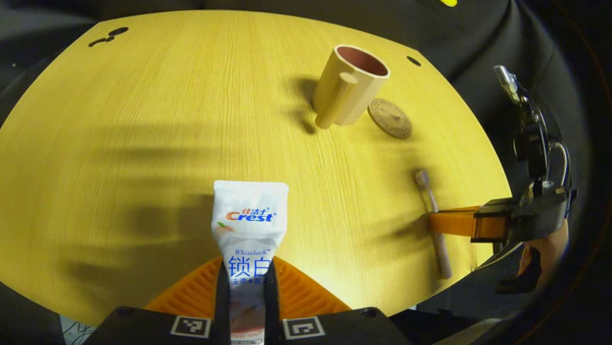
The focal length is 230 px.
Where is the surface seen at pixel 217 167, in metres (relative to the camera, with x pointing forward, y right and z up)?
(0.230, -0.095, 0.006)

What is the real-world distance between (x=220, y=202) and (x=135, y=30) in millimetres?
536

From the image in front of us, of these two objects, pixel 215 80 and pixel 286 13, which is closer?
pixel 215 80

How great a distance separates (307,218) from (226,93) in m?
0.220

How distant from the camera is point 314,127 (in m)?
0.303

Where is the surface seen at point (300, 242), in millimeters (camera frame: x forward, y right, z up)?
(224, -3, -82)

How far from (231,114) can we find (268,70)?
131 mm

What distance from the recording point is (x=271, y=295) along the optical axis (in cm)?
9.7

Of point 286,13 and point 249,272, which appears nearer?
point 249,272

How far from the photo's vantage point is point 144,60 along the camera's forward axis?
270mm

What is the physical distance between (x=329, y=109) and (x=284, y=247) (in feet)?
0.587

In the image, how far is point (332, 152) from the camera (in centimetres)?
29.2

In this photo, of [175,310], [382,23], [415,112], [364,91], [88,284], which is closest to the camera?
[175,310]

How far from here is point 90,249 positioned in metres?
0.137

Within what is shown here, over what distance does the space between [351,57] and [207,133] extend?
0.785 ft

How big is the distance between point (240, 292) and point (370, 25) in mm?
771

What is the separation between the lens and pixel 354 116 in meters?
0.313

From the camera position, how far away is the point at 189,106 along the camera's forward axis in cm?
25.5

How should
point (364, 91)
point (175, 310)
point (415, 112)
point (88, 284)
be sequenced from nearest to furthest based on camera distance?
point (175, 310) < point (88, 284) < point (364, 91) < point (415, 112)

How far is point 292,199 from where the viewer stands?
0.243 m

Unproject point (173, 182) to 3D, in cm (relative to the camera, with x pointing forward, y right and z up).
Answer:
(20.5, -13.8, -1.3)

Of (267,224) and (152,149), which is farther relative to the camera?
(152,149)

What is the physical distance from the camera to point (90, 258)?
0.434ft
